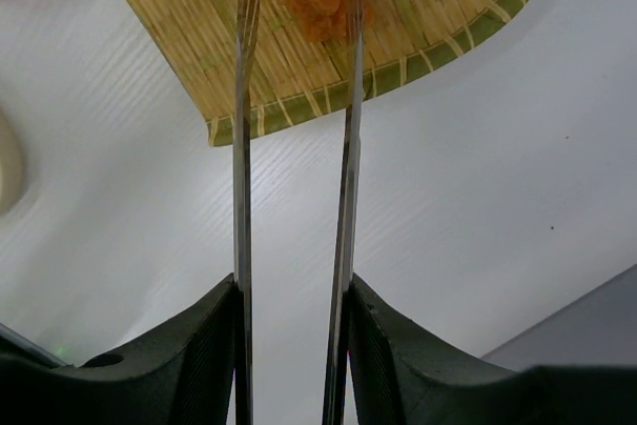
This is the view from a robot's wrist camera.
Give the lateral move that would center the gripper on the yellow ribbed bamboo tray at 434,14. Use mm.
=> I'd say 77 millimeters to the right.
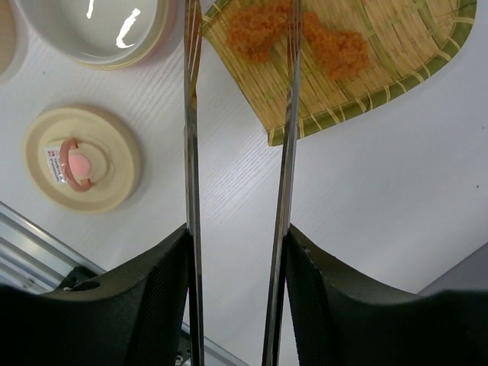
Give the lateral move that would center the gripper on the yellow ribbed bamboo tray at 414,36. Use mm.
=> I'd say 159 millimeters to the right.
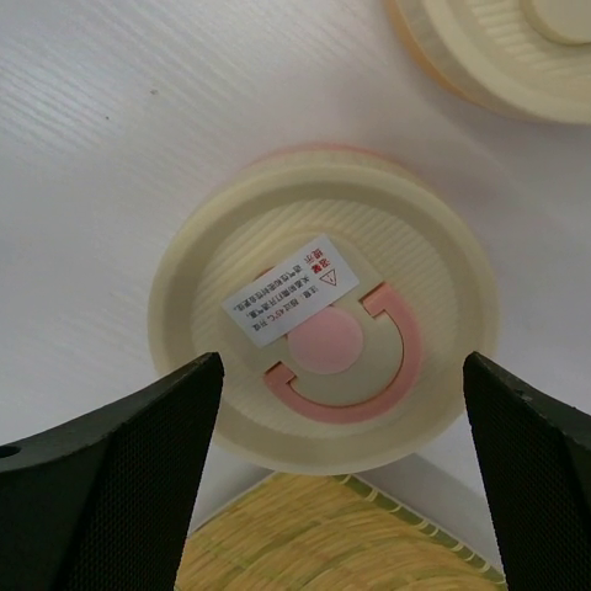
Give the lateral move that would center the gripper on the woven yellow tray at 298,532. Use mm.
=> I'd say 23 millimeters to the left.
